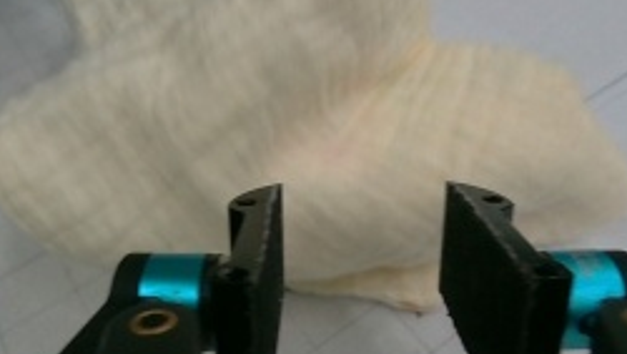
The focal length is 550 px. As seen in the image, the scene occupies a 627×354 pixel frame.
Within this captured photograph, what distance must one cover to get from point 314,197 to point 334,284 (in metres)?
0.03

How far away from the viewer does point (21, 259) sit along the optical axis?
0.550 feet

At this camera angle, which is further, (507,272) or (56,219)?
(56,219)

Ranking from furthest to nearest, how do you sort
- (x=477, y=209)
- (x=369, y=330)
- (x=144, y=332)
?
(x=369, y=330) > (x=477, y=209) > (x=144, y=332)

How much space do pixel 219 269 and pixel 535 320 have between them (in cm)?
4.3

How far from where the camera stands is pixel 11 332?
0.15 meters

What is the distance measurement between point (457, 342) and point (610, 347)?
80 millimetres

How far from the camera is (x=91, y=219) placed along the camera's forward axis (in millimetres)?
151

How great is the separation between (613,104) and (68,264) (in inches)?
7.47

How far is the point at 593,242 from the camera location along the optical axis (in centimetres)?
15.9

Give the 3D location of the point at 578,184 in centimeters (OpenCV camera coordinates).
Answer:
(7.2, 0.2, 14.9)

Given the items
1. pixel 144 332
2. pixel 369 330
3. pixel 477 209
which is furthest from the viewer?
pixel 369 330

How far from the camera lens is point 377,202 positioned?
14.5 centimetres

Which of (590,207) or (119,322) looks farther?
(590,207)

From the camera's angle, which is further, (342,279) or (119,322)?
(342,279)

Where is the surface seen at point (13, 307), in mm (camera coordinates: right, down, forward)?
(-89, 39, 157)

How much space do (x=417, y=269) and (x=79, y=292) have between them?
9.9 cm

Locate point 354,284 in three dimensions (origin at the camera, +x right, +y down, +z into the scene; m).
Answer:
(0.012, 0.031, 0.153)

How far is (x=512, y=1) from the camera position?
0.766ft

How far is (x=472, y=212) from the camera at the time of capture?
9.2 cm

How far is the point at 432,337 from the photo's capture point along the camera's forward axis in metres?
0.14

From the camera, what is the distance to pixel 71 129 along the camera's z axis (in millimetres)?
153

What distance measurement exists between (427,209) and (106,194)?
3.46 inches
